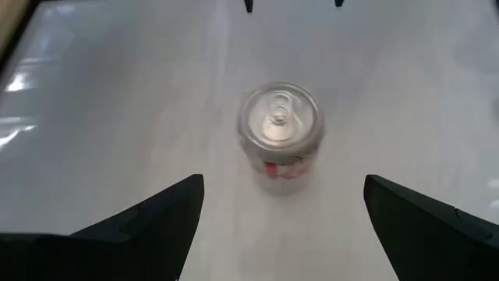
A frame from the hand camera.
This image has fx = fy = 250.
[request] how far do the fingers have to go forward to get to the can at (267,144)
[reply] About 8.8 cm
